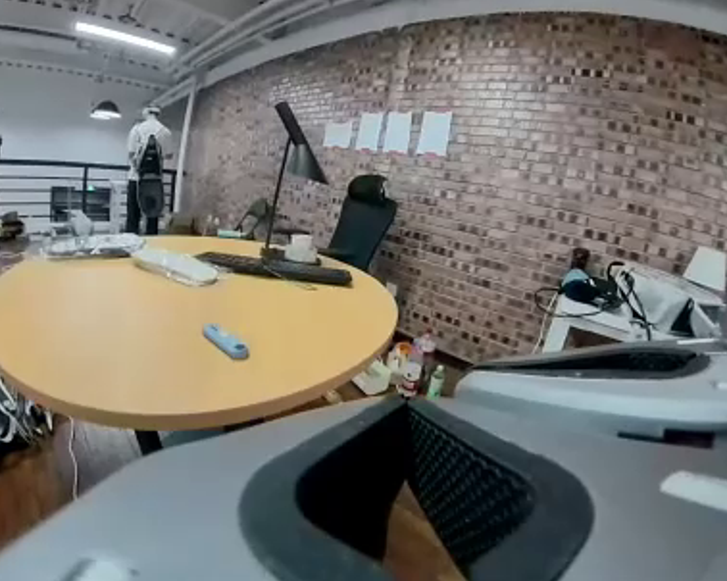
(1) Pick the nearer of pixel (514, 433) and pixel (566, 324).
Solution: pixel (514, 433)
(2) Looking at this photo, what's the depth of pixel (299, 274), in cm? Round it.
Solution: 79 cm
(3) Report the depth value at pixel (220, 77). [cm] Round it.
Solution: 341 cm
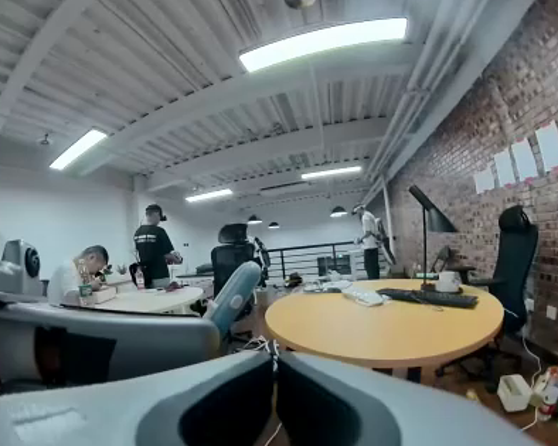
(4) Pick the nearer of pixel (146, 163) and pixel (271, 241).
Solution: pixel (146, 163)
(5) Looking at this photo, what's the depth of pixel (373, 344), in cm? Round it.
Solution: 49 cm
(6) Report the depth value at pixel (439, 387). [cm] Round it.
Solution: 98 cm
